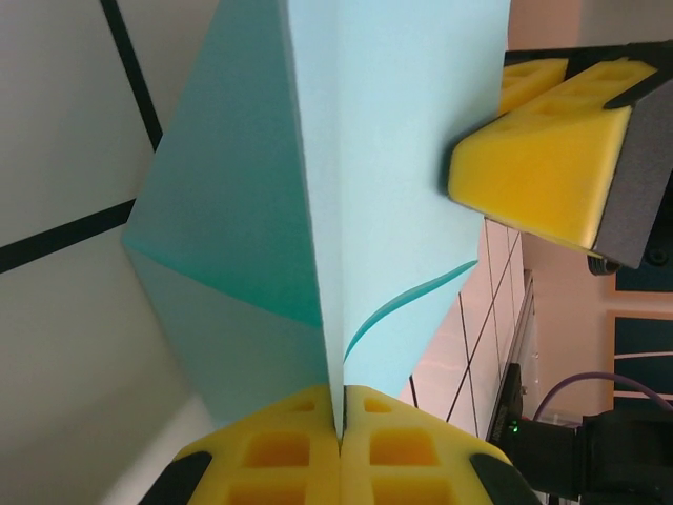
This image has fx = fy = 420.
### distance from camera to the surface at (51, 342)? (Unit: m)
0.075 metres

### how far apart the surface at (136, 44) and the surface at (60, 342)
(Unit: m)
0.063 metres

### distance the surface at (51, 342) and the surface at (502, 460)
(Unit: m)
0.079 metres

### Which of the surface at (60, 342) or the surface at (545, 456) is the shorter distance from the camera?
The surface at (60, 342)

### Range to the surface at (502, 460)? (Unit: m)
0.060 metres

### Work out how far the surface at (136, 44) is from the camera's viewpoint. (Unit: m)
0.089 metres

